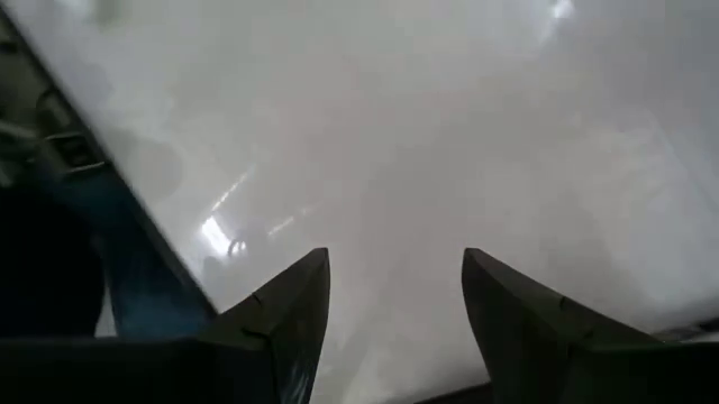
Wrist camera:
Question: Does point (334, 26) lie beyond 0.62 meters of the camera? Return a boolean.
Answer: False

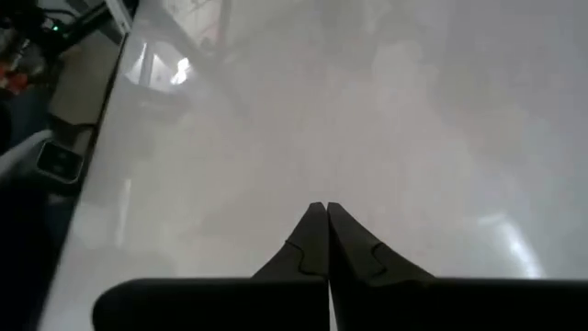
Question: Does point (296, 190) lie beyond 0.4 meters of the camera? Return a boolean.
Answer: False

